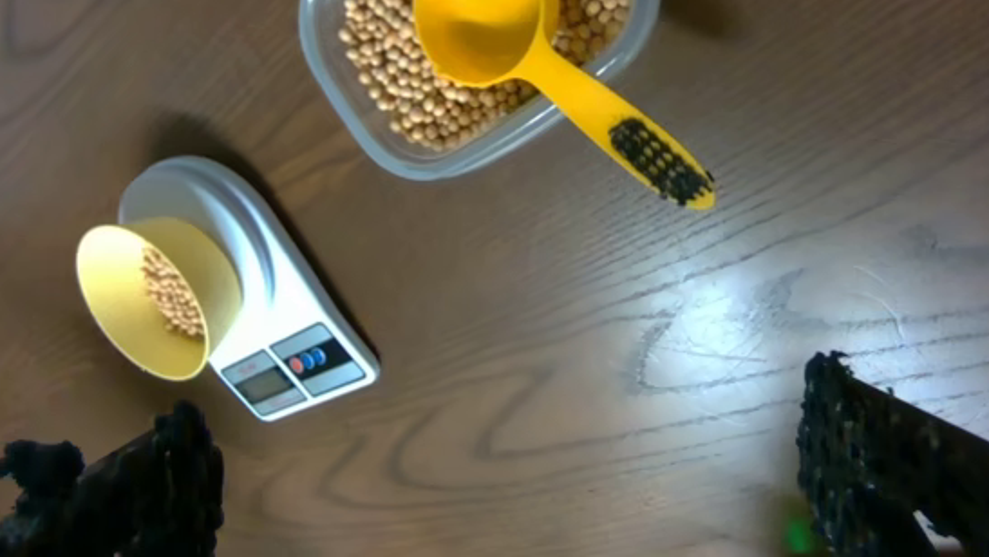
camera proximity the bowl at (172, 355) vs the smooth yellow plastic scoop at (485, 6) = smooth yellow plastic scoop
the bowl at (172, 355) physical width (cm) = 12
